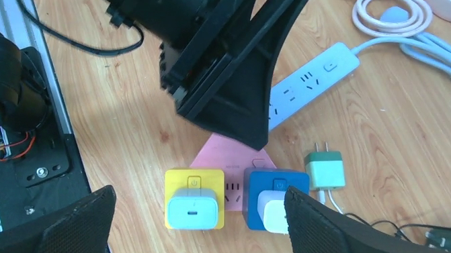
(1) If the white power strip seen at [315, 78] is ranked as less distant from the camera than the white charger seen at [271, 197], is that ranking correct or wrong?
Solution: Wrong.
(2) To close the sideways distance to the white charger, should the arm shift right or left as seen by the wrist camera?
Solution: Right.
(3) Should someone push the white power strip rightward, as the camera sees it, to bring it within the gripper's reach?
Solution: No.
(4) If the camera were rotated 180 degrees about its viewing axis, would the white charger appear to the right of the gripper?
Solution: No.
